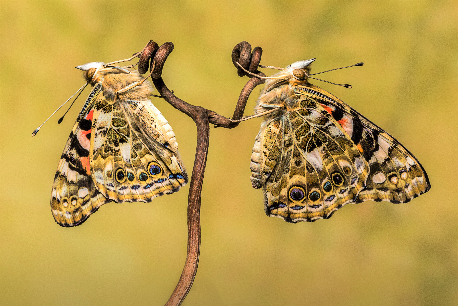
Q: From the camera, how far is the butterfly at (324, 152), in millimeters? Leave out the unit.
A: 61
